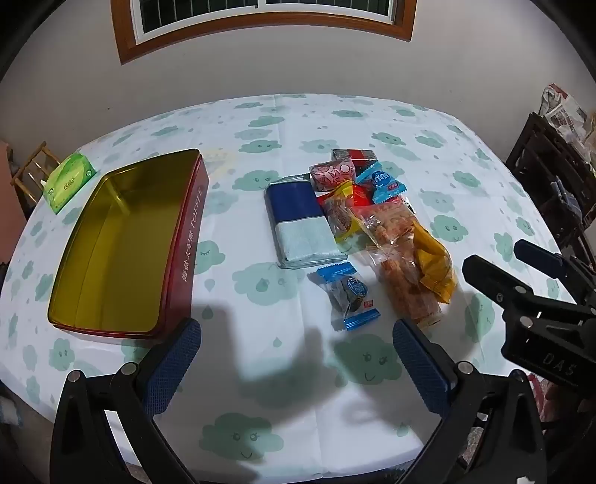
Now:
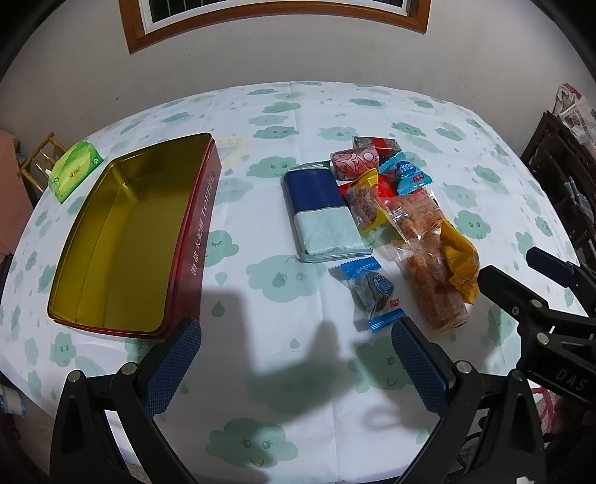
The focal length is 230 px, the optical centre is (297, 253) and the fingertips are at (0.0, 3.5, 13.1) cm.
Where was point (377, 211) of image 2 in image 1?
[352, 220]
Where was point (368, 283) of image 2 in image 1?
[342, 286]
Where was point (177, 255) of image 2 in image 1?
[169, 263]
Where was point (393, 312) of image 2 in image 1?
[368, 312]
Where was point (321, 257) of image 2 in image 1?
[300, 263]
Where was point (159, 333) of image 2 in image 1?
[154, 333]
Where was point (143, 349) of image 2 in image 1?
[140, 351]
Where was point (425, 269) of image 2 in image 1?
[399, 272]
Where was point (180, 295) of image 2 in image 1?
[173, 299]
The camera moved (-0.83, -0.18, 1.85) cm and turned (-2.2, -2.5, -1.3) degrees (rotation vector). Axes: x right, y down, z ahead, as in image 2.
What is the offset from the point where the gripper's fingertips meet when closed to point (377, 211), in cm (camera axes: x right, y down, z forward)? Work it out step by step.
Same point in image 1: (352, 220)
Lens distortion: too large to triangulate
Depth ≈ 19.3 cm
Right of the camera ≈ 7.2 cm
Down from the camera ≈ -3.7 cm
From the fingertips = (right, down, depth) - fingertips = (7.2, -3.7, 19.3) - (0.0, 3.5, 13.1) = (7.2, -7.2, 6.2) cm
Between the fingers? no
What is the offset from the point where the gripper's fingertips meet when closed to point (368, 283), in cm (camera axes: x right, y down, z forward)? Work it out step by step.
Same point in image 1: (342, 286)
Lens distortion: too large to triangulate
Depth ≈ 17.1 cm
Right of the camera ≈ 5.5 cm
Down from the camera ≈ 2.3 cm
From the fingertips = (right, down, depth) - fingertips = (5.5, 2.3, 17.1) - (0.0, 3.5, 13.1) = (5.5, -1.2, 4.0) cm
Between the fingers? no
